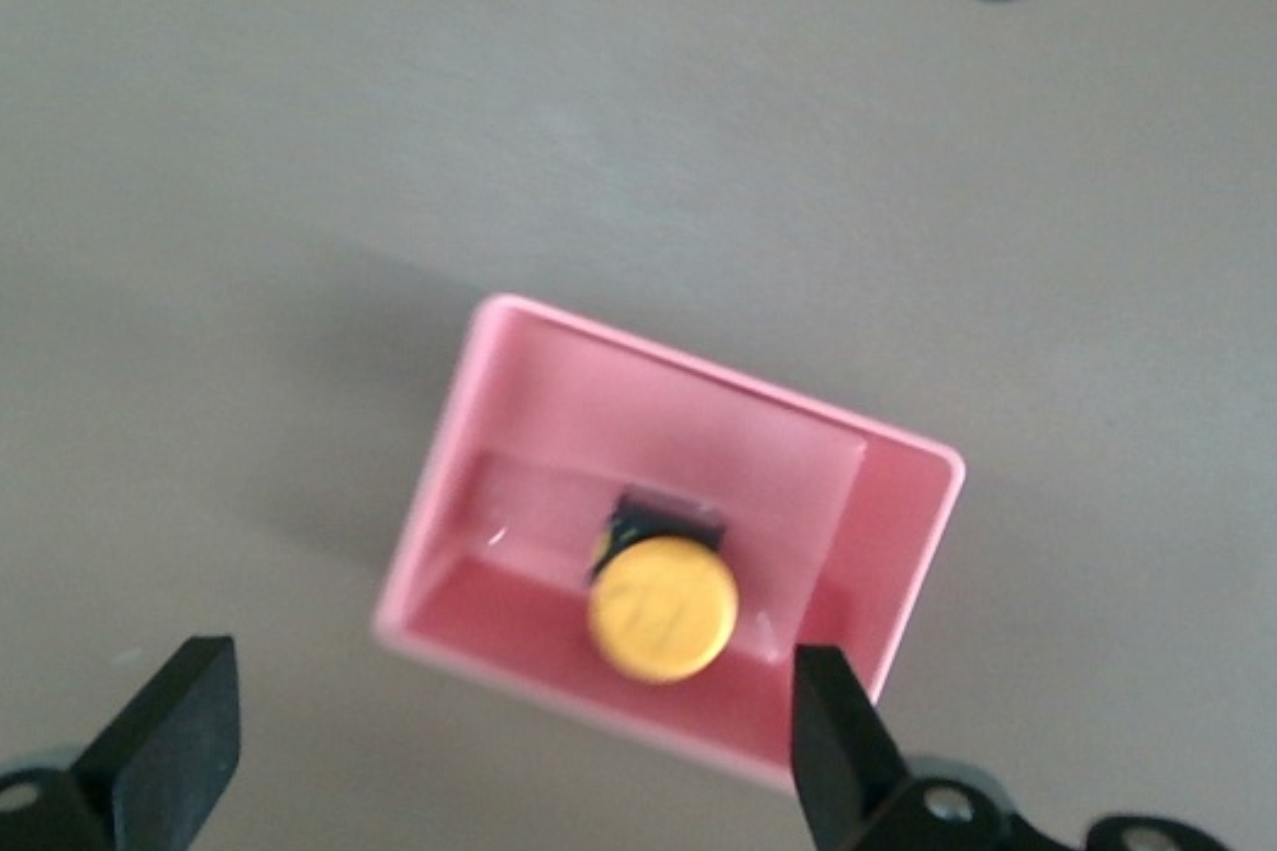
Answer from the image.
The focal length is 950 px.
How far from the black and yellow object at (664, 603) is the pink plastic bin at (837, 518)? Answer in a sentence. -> My estimate is 10.0 cm.
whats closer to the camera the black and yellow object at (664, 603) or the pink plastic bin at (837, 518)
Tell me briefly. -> Closer: the black and yellow object
